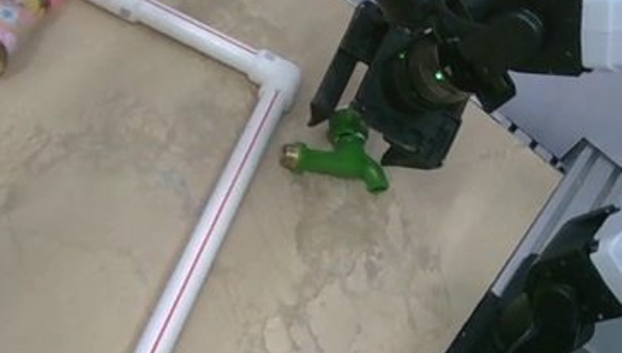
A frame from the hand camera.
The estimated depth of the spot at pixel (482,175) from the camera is 0.790m.
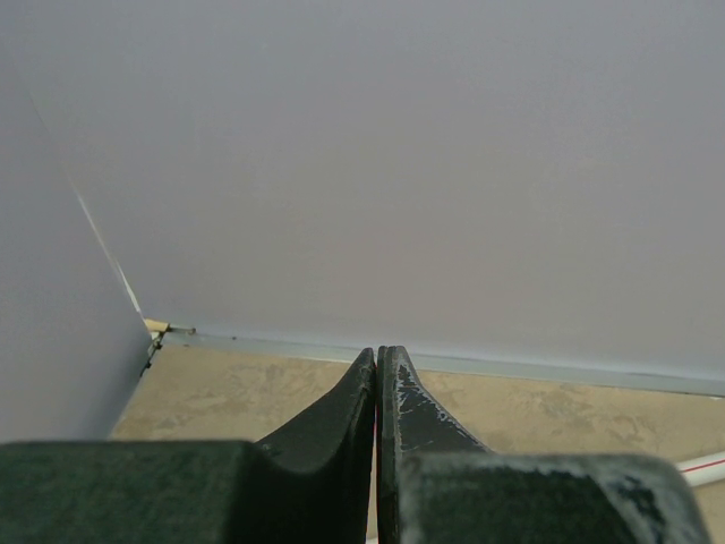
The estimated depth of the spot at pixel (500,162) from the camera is 0.415m.
